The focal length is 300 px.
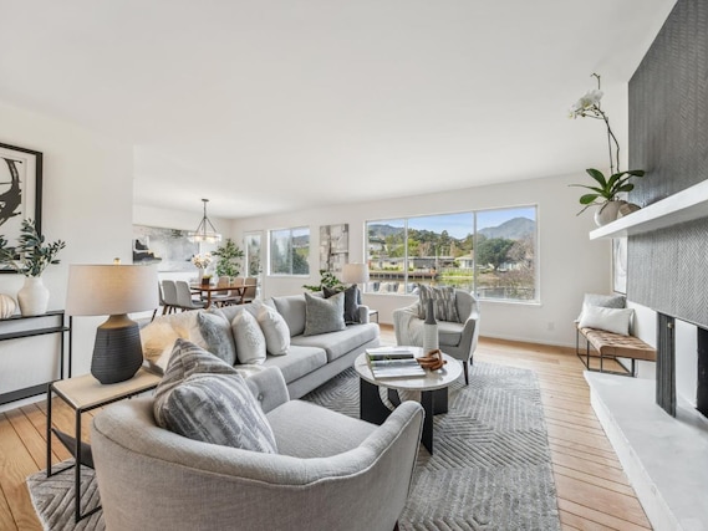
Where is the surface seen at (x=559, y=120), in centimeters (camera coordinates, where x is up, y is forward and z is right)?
(124, 245, 176)

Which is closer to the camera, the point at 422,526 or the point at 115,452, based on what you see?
the point at 115,452

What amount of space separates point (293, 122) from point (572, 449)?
3194 millimetres

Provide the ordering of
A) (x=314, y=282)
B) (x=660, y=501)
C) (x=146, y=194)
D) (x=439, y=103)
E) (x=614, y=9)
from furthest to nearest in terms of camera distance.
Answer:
(x=314, y=282), (x=146, y=194), (x=439, y=103), (x=614, y=9), (x=660, y=501)

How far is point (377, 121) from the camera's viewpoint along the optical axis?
258 cm

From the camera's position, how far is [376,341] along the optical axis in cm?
354

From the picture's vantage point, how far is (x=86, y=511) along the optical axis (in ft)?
4.86

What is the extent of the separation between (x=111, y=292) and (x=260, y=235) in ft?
20.1

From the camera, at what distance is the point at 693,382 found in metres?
1.74

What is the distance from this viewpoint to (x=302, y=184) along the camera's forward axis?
461cm

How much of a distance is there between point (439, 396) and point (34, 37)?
339 centimetres

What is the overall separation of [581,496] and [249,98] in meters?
3.22

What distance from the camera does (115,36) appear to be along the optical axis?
67.9 inches

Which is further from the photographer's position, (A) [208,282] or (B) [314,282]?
(B) [314,282]

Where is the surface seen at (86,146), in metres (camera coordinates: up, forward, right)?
(1.09, 2.87, -2.42)

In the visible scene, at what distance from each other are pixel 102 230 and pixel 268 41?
2.42 metres

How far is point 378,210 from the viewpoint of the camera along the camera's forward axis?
5.61 m

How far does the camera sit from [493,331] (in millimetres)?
4447

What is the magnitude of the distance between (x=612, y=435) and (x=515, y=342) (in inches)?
98.6

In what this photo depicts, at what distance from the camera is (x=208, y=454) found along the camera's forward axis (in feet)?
2.19

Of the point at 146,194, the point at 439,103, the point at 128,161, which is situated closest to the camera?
the point at 439,103

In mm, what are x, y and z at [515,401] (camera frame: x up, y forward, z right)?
(-1138, 2431, 1369)

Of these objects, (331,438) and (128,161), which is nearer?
(331,438)
